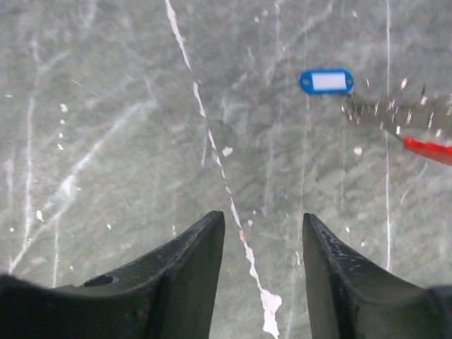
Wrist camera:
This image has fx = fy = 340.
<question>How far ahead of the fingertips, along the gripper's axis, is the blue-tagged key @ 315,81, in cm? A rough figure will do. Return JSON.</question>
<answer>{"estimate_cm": 17}</answer>
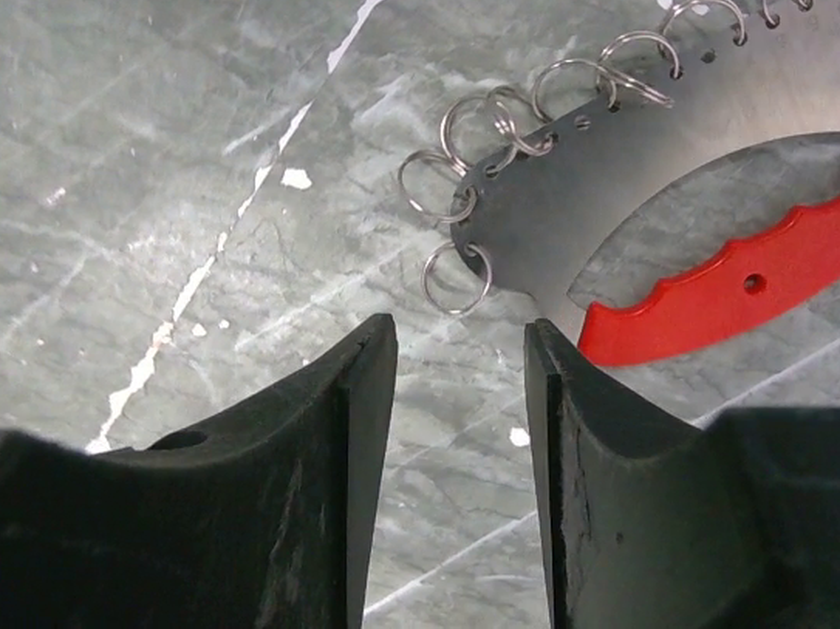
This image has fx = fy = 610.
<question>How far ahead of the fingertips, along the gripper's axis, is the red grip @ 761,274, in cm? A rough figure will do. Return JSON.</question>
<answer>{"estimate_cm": 3}</answer>
